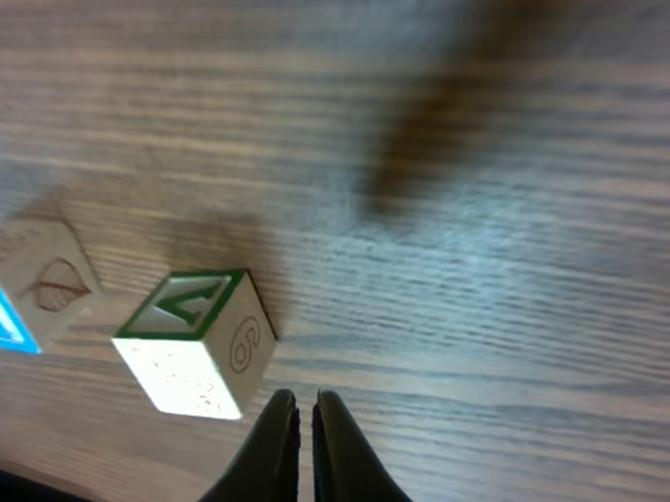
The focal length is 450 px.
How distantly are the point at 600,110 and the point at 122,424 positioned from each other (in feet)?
0.752

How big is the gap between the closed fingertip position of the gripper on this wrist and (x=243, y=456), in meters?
0.031

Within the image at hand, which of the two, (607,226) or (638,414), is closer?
(607,226)

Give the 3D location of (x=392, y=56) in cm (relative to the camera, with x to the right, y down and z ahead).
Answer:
(1.1, -3.9, 9.0)

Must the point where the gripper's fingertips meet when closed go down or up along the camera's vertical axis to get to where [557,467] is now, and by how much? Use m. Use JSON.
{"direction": "down", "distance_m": 0.035}

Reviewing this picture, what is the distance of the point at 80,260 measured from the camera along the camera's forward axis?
0.479ft

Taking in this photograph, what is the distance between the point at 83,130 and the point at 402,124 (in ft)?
0.283

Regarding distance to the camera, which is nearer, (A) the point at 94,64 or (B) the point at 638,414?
(A) the point at 94,64

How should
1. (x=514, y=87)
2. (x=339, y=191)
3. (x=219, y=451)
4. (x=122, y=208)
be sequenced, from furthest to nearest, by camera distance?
(x=219, y=451) → (x=122, y=208) → (x=339, y=191) → (x=514, y=87)

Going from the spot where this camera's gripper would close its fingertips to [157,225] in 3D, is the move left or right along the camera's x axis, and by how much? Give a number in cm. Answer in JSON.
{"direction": "left", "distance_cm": 4.6}

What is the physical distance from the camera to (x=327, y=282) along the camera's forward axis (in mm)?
128

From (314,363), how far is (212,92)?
0.090m

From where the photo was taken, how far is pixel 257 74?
0.099 meters

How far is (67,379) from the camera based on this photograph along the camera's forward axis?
20.4cm

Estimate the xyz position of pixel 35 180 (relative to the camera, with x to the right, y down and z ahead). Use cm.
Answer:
(-9.4, -2.2, 13.4)

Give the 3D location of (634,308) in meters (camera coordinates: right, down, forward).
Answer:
(0.069, 0.013, 0.109)

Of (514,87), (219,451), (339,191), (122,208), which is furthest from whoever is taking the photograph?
(219,451)

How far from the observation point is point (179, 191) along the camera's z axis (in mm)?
123

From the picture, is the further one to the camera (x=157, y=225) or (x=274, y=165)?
(x=157, y=225)

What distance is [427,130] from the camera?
9.7 centimetres

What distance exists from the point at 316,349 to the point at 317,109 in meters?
0.078

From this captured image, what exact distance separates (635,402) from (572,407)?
0.59 inches

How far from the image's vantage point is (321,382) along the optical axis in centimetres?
15.5

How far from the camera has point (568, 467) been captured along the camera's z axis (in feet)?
0.484

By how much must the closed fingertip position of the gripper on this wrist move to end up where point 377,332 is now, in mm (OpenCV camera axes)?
(19, -10, 40)

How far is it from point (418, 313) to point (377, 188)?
0.039m

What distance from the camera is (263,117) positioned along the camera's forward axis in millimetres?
104
